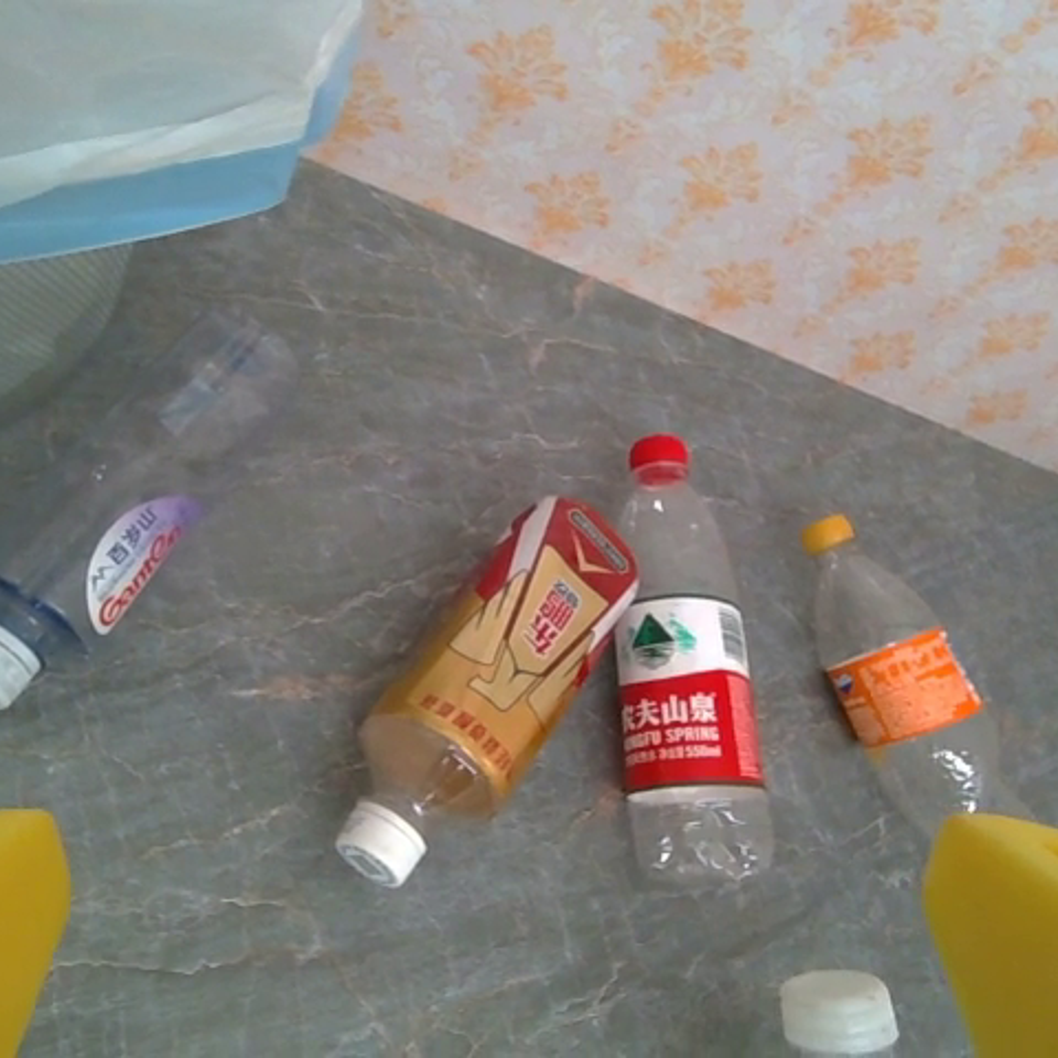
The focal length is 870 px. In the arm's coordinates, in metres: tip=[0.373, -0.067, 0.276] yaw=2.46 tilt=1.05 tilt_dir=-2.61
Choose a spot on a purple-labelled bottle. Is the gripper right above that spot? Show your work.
Purple-labelled bottle: pixel (98, 574)
Spot straight below the gripper: (99, 951)
Offset right in the image ≈ -0.031 m
Offset up in the image ≈ 0.113 m
Image right, in the arm's axes = (cos(yaw), sin(yaw)) = (cos(2.46), sin(2.46)) = (-0.777, 0.630)
Image up, in the arm's axes = (-sin(yaw), cos(yaw)) = (-0.630, -0.777)
Move = offset right × image right + offset up × image up = -0.031 × (-0.777, 0.630) + 0.113 × (-0.630, -0.777) = (-0.047, -0.107) m
Goal = tip + move = (0.373, -0.067) + (-0.047, -0.107) = (0.326, -0.174) m
Length of the move = √((-0.047)² + (-0.107)²) = 0.117 m
Lined up (within 0.02 m)? 0.117 ≥ 0.02, so no
